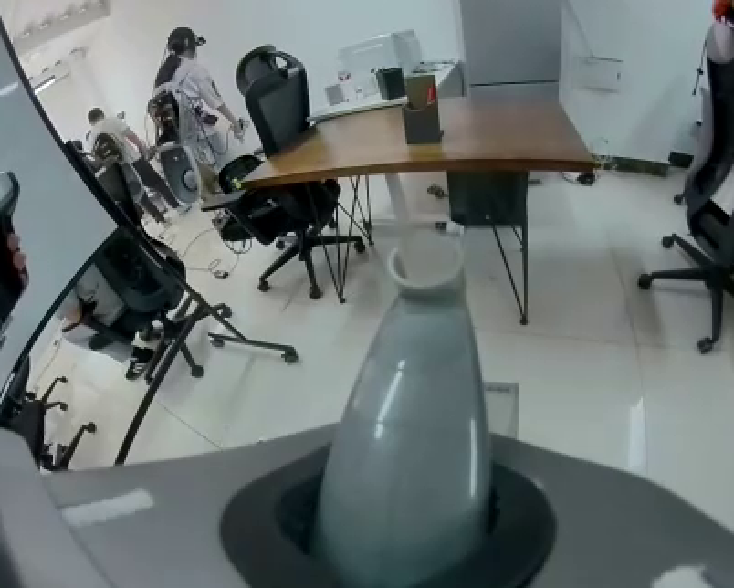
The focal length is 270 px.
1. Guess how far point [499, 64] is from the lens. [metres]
1.07 m.
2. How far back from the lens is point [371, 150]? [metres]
0.71 m.
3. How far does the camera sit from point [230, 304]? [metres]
1.66 m.
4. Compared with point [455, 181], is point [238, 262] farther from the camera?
Yes.
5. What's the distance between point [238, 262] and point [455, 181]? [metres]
1.58 m.
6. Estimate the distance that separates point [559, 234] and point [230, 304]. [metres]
1.97 m.
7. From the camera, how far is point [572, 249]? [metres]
1.18 m.
